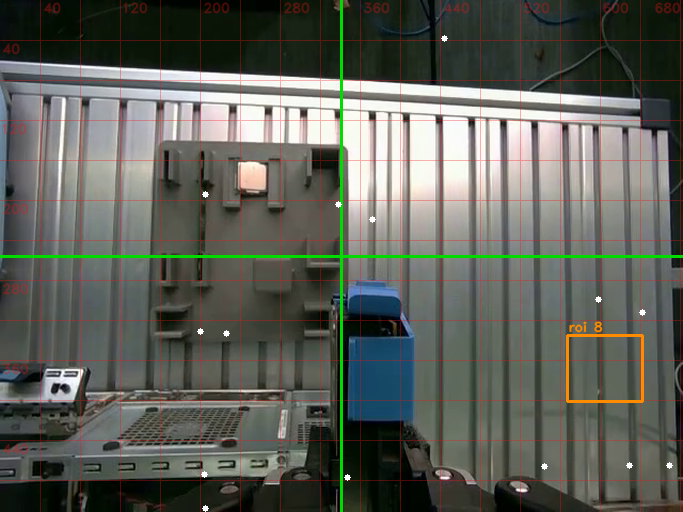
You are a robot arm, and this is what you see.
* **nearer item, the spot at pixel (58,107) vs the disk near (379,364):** the disk near (379,364)
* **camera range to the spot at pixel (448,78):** 53.2 inches
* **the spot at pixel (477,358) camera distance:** 19.0 inches
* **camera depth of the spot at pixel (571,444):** 19.2 inches
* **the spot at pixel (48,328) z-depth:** 17.3 inches
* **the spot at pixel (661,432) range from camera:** 19.7 inches
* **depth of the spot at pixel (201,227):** 17.5 inches
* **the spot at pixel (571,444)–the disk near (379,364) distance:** 19.0 inches
